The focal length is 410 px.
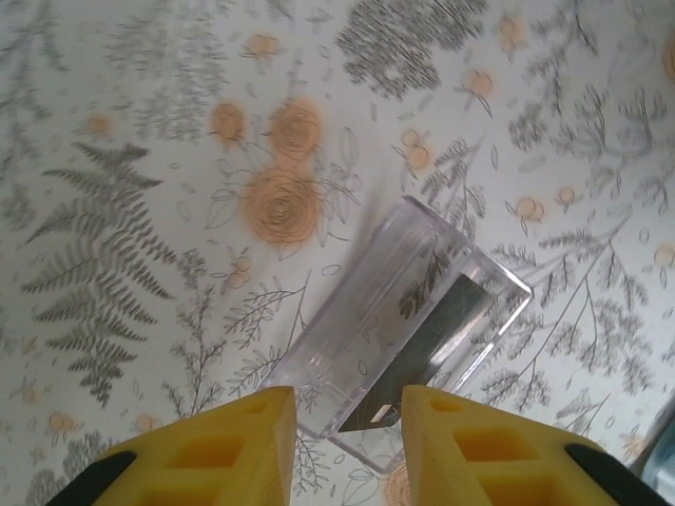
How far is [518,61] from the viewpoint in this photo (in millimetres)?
204

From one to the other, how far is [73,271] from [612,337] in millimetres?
303

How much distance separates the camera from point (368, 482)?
0.226m

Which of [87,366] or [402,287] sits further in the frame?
[87,366]

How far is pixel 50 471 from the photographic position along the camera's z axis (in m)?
0.256

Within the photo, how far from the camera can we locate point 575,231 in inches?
8.04

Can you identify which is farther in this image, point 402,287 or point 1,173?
point 1,173

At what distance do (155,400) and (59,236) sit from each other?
11.5 cm

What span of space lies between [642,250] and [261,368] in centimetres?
20.7

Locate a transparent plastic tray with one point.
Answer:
(391, 317)

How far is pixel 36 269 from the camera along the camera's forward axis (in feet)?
0.821

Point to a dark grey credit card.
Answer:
[456, 335]

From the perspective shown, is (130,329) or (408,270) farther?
(130,329)

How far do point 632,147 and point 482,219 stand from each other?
0.079m

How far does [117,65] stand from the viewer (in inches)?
9.27

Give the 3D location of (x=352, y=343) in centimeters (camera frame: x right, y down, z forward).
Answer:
(0.6, 4.9, 22.3)

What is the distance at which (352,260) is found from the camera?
0.726ft

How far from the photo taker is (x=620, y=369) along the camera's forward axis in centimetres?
20.4

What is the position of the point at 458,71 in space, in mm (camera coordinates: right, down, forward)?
(60, -93, 209)
